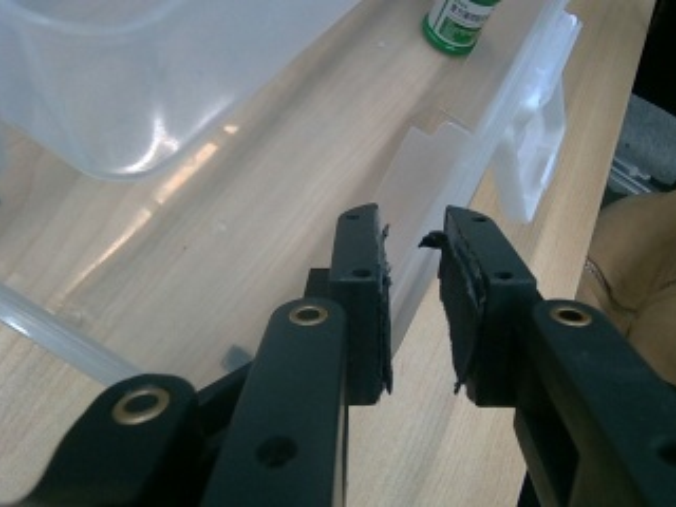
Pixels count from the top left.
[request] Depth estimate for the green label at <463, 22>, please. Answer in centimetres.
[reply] Somewhere near 27.6 centimetres.
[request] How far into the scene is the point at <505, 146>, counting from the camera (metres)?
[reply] I'd estimate 0.154 metres.
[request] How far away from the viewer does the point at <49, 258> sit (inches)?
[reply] Roughly 7.4 inches from the viewpoint.
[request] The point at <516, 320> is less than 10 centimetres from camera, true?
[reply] yes
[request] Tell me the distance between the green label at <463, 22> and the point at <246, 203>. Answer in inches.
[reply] 7.1 inches
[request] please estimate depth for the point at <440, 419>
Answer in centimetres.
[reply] Approximately 19.3 centimetres.
